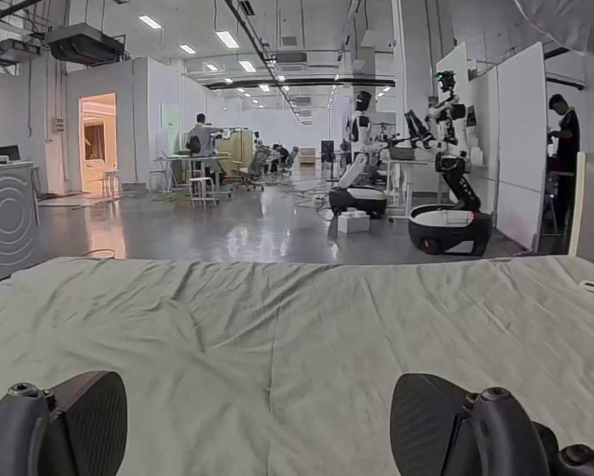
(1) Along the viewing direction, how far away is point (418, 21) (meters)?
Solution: The camera is 5.121 m from point (418, 21).
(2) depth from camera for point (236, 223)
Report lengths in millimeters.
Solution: I'd say 4246 mm.
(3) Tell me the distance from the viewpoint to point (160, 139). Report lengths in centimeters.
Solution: The depth is 671.3 cm.
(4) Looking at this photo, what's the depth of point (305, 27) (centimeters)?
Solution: It's about 695.0 cm away.
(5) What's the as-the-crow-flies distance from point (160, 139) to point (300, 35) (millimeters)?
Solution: Straight line: 4045 mm.
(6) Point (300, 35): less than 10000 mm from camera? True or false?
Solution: true
